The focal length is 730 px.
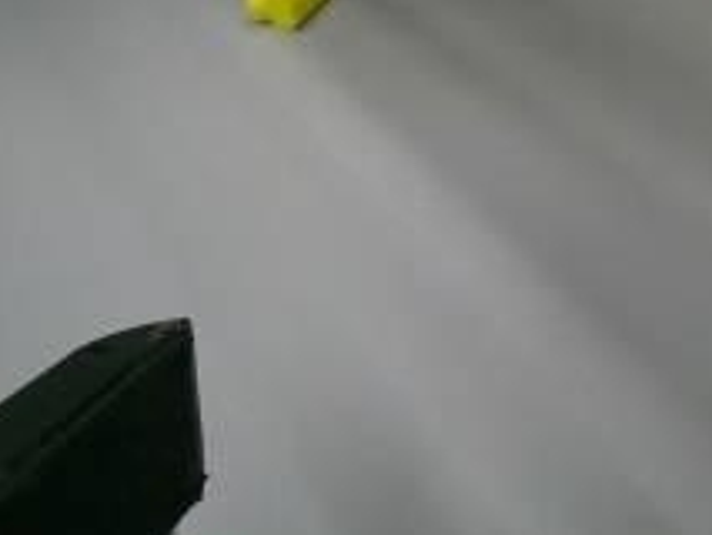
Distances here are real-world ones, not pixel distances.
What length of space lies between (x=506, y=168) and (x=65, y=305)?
120mm

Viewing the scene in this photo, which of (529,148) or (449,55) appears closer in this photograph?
(529,148)

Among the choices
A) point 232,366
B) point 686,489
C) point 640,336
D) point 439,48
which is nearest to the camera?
point 686,489

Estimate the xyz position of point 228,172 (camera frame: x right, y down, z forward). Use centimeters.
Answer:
(-3.5, -2.7, 22.0)

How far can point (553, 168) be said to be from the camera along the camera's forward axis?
0.617ft

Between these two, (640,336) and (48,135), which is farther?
(48,135)

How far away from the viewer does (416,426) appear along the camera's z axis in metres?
0.153

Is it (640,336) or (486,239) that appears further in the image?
(486,239)

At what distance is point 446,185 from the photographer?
19.4 cm

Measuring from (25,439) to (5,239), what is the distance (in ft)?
0.577

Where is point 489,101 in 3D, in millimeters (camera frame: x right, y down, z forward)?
(39, -48, 210)

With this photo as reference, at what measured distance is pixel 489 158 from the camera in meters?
0.196

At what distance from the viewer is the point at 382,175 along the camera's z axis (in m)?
0.203

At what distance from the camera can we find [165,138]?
237mm

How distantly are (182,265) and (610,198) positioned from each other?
0.112m

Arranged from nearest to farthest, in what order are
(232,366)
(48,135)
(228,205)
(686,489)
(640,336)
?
(686,489) → (640,336) → (232,366) → (228,205) → (48,135)

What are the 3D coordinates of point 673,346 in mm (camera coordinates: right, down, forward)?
(68, 17, 147)

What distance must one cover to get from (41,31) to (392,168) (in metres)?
0.169

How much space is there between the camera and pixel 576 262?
0.549ft

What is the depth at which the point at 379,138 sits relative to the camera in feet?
0.698

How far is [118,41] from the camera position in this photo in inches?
11.05

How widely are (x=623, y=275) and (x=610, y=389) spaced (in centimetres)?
3.0

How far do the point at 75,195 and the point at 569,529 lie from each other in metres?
0.172
